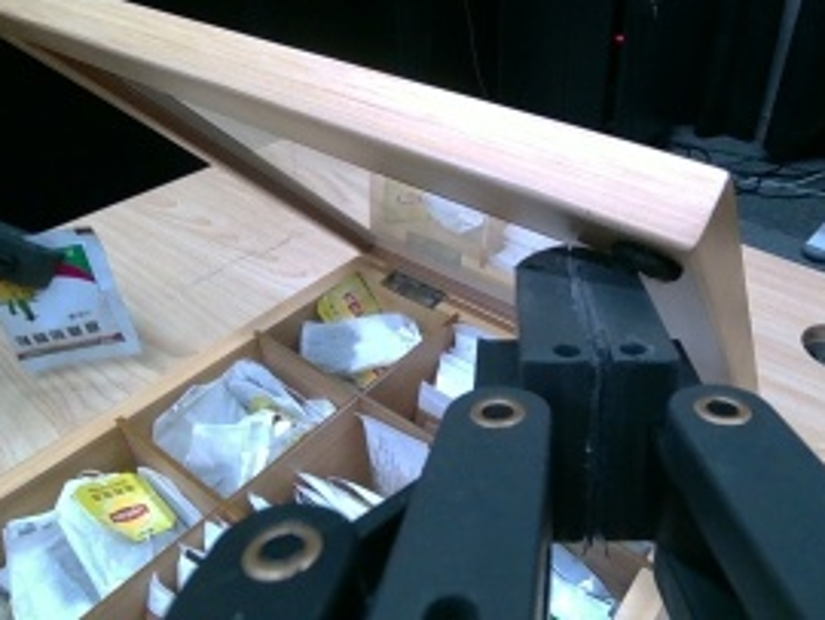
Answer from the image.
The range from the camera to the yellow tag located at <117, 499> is 10 inches.
